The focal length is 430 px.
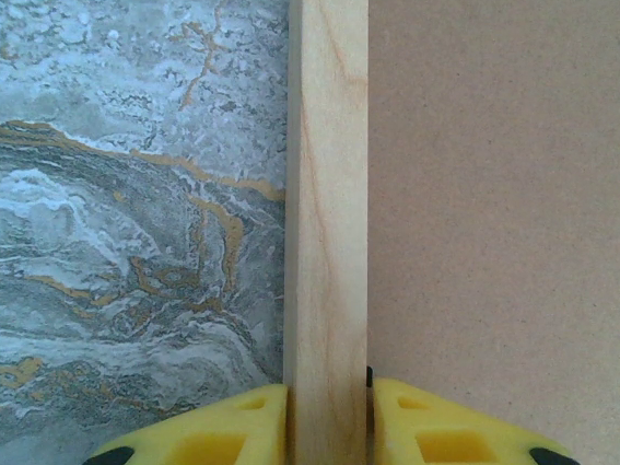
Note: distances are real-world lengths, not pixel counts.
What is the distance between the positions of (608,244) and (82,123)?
14.3cm

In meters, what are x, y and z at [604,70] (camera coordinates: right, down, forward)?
(0.089, -0.049, 0.127)

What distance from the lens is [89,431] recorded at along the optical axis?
8.8 cm

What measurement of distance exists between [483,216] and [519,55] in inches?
1.90

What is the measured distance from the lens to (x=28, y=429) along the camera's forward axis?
0.279 ft

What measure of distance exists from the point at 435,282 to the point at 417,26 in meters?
0.068

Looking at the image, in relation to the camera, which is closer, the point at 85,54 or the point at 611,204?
the point at 85,54

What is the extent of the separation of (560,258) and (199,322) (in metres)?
0.100

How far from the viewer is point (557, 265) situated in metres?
0.119

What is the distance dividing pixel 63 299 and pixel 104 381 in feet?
0.062

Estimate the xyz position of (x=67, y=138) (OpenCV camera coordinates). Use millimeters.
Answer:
(-51, -20, 91)

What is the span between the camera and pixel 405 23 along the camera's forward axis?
0.114 meters

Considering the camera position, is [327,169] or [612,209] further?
[612,209]

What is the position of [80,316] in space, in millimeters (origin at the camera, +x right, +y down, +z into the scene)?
(-47, 17, 89)

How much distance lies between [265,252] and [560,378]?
9.0cm

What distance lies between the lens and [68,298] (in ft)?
0.291

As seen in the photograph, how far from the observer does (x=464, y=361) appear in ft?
0.365

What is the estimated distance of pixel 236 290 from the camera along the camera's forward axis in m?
0.098

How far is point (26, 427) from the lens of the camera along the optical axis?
85 mm

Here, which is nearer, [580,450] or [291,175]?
[291,175]

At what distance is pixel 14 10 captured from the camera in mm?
91
